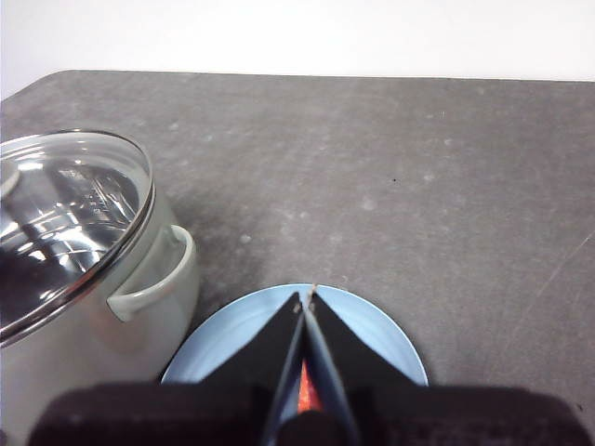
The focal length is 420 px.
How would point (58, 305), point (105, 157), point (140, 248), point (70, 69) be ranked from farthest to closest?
point (70, 69) → point (105, 157) → point (140, 248) → point (58, 305)

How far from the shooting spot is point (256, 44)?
76.2 cm

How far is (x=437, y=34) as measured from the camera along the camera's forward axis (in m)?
0.658

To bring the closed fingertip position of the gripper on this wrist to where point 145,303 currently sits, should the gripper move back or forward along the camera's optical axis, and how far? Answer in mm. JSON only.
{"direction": "forward", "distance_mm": 134}

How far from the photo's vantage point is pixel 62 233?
1.338ft

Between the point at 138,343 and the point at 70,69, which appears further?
the point at 70,69

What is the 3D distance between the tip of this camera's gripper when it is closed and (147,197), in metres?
0.212

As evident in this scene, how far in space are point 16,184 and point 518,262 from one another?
46.3cm

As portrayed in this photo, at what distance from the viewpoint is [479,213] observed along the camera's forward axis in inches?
17.68

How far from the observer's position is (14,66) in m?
0.968

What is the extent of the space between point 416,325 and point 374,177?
8.38 inches

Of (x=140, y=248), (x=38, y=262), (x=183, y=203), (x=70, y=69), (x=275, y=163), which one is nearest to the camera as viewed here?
(x=140, y=248)

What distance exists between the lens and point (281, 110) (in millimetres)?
677

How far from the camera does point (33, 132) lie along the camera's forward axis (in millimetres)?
720

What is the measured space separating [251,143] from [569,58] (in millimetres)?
487

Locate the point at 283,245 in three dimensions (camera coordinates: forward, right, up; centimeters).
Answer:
(44.9, -2.4, -2.6)

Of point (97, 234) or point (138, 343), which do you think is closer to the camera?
point (138, 343)

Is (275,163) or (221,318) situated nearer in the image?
(221,318)

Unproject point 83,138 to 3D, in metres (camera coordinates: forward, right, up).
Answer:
(0.376, -0.198, 0.074)

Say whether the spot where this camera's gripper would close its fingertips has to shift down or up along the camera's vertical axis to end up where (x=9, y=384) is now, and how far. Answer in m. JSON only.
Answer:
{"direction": "down", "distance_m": 0.068}

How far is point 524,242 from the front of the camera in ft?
1.352

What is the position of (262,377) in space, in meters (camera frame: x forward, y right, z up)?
(0.079, -0.008, -0.030)

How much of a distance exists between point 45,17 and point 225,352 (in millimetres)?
863

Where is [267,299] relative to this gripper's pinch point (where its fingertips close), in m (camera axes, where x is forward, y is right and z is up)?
(0.242, -0.034, -0.044)

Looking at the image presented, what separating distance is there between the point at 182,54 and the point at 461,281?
696 mm

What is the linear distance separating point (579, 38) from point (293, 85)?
43.8cm

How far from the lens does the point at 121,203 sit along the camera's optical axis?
38.8 cm
